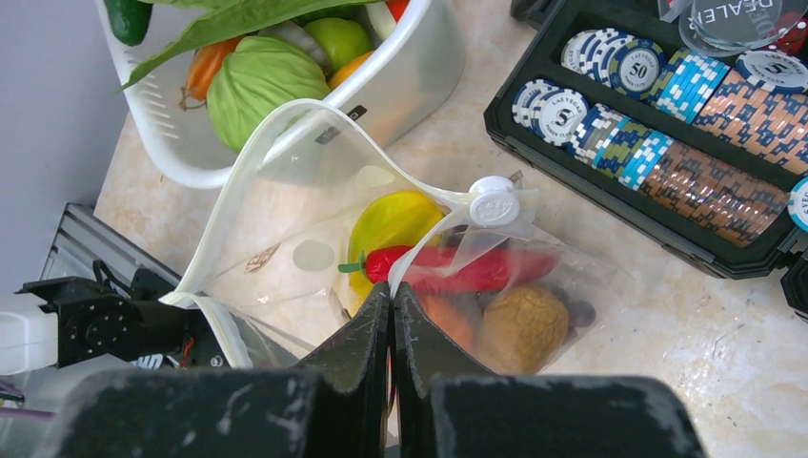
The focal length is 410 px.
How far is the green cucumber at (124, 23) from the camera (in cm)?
32.6
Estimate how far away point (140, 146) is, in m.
0.572
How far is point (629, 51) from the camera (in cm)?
27.8
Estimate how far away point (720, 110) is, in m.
0.243
